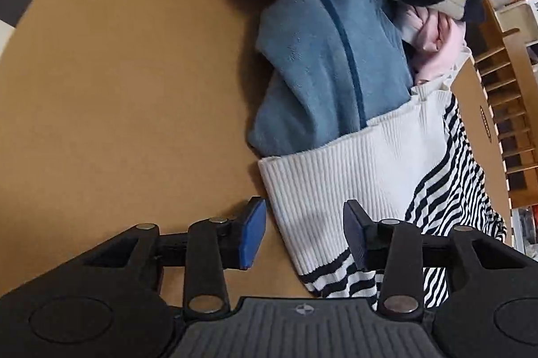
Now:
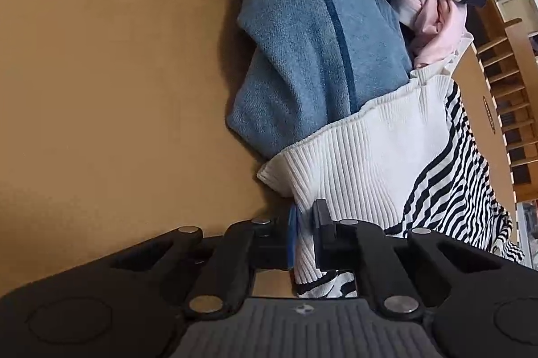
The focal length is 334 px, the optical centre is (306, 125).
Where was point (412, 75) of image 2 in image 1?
[413, 91]
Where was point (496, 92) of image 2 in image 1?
[493, 101]
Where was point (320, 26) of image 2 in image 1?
[332, 51]
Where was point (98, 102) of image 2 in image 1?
[132, 121]
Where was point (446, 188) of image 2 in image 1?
[443, 197]
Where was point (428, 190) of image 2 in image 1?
[426, 199]
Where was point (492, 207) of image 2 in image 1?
[487, 214]
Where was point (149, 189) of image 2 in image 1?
[179, 201]
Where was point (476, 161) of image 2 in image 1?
[472, 170]
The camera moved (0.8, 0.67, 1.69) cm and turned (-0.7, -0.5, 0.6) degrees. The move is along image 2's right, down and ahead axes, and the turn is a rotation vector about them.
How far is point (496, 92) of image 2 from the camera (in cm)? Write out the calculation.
In image 1: (493, 101)
Lens distortion: too large to triangulate
Depth by eye ≈ 90.2 cm
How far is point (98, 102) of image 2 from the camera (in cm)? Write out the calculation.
In image 1: (132, 121)
Lens distortion: too large to triangulate
Depth by eye ≈ 11.0 cm
